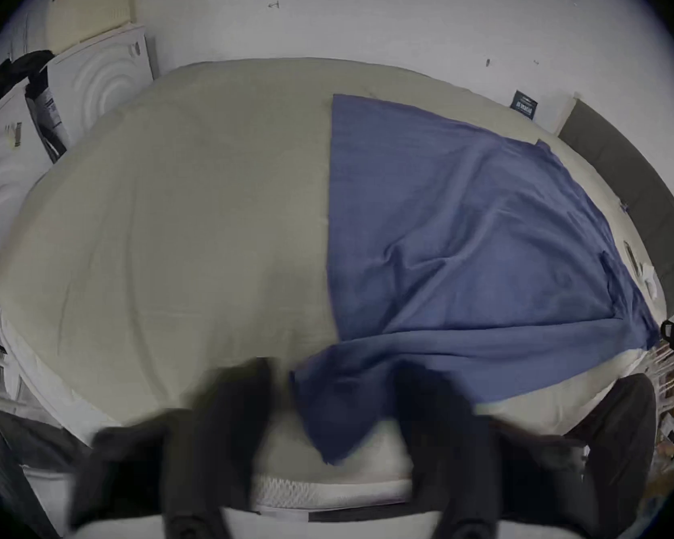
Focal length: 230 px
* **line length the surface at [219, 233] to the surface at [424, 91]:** 63.2 cm.
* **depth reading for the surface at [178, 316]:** 12.7 cm.
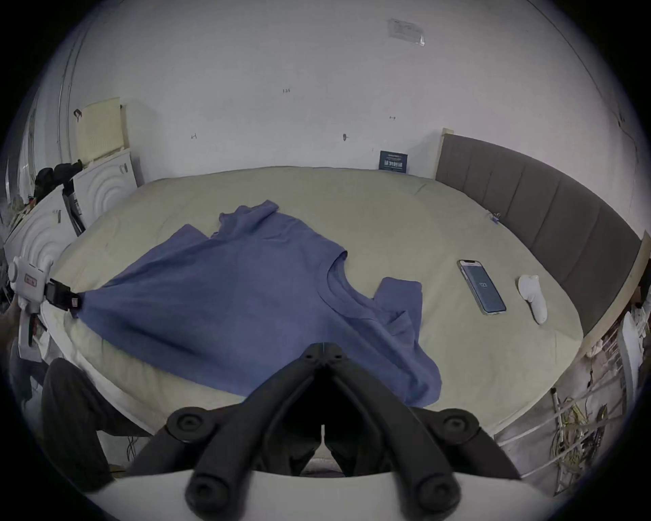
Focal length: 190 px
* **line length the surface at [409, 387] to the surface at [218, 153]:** 139.7 cm.
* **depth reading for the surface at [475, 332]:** 23.6 cm.
